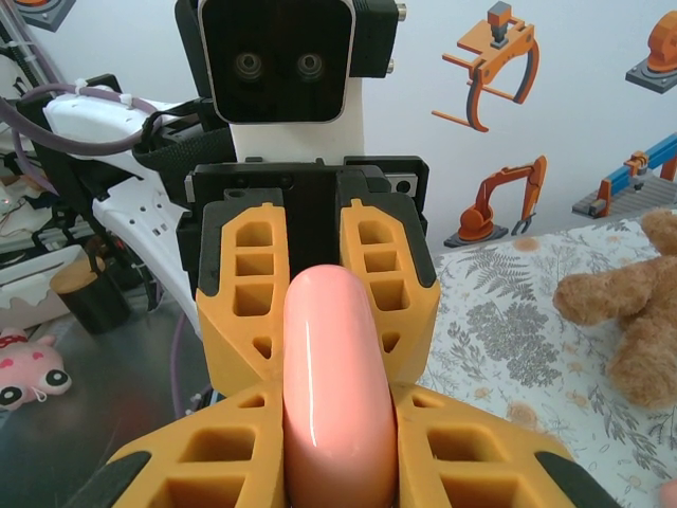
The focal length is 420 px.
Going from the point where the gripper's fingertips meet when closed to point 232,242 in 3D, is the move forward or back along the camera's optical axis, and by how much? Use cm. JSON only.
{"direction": "forward", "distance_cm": 3.6}

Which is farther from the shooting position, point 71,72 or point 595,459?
point 71,72

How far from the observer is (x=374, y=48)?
0.437 ft

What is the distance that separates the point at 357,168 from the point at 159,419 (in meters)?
0.55

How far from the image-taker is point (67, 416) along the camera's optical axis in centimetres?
61.2

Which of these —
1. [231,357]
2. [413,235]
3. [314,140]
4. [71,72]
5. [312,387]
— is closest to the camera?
[312,387]

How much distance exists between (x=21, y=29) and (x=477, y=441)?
0.76 meters

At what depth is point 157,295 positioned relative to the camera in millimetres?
772

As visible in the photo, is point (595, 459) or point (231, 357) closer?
point (231, 357)

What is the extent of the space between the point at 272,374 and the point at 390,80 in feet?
2.04

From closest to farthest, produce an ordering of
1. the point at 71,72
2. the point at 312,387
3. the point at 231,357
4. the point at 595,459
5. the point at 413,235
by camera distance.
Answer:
the point at 312,387 → the point at 231,357 → the point at 413,235 → the point at 595,459 → the point at 71,72

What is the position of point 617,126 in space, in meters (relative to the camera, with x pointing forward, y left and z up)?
(0.698, -0.469, 0.214)

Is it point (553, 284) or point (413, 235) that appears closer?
point (413, 235)

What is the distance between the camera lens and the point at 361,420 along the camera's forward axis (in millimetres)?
72

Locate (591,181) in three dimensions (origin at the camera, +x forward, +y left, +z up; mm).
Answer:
(757, -462, 131)

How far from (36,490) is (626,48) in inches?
40.41

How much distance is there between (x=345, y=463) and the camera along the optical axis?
2.71 inches

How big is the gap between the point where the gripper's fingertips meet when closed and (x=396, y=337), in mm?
27

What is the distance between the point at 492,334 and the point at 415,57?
42.1cm

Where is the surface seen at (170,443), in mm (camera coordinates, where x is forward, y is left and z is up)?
(67, 27, -31)

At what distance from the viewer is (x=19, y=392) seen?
2.038 feet

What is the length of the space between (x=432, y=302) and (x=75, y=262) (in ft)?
2.65

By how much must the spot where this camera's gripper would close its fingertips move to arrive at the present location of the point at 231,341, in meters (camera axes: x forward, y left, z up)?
(0.012, 0.028, 0.012)

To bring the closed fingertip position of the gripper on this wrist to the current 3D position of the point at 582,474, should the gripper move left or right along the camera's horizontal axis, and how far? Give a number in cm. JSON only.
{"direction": "right", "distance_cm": 3.4}

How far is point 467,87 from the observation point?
65.2 centimetres

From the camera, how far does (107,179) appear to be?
41.3 centimetres

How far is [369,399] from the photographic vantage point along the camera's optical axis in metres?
0.08
